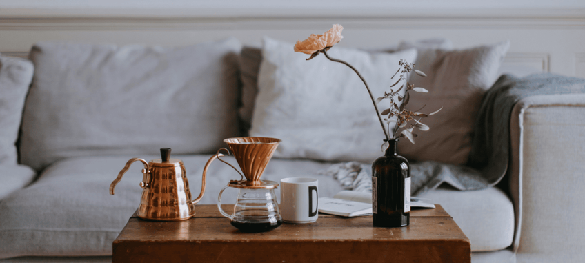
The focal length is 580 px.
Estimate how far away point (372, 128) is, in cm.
225.8
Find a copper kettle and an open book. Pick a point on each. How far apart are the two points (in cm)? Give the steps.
Copper kettle: pixel (163, 189), depth ≈ 137.5 cm
Open book: pixel (357, 203), depth ≈ 152.1 cm
Gap across the image ≈ 48.1 cm
Depth gap = 152.1 - 137.5 = 14.6 cm
Total distance = sqrt(gap across the image^2 + depth gap^2) = sqrt(48.1^2 + 14.6^2) = 50.3 cm
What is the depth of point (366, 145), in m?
2.232
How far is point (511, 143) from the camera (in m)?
1.852
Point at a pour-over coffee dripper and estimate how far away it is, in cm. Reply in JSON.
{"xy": [252, 187], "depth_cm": 128.0}
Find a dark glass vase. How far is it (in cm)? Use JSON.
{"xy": [391, 189], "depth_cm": 130.1}
